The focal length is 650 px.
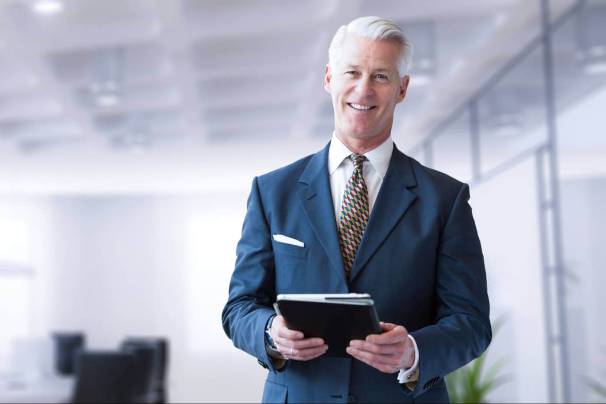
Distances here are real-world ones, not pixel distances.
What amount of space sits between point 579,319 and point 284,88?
3750 mm

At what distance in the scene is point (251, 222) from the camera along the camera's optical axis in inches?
50.2

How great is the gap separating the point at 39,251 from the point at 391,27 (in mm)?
10944

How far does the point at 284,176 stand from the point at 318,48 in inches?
157

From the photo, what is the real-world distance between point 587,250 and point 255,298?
8.84 ft

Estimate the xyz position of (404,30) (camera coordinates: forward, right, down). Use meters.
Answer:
(4.60, 0.72, -1.22)

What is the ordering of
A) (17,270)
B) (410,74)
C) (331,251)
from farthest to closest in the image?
(17,270) → (410,74) → (331,251)

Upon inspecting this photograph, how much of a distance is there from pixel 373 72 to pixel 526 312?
3.42 m

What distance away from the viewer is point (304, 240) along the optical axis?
121 centimetres

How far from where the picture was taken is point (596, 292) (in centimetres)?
335

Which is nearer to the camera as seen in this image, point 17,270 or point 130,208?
point 17,270

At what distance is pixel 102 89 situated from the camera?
5.38 metres

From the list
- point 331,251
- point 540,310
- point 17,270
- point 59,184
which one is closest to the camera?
point 331,251

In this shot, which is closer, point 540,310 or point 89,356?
point 540,310

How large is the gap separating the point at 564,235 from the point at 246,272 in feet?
9.53

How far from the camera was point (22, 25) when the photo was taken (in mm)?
4656

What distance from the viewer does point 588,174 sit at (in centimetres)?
335

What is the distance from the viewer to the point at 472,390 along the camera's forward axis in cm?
462

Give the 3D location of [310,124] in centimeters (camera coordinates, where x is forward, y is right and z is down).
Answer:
(765, 8, -92)

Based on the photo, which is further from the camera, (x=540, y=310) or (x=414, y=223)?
(x=540, y=310)

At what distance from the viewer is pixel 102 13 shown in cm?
449

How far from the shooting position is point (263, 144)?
8.93m

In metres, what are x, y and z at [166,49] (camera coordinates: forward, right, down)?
(5.06, -1.07, -1.19)
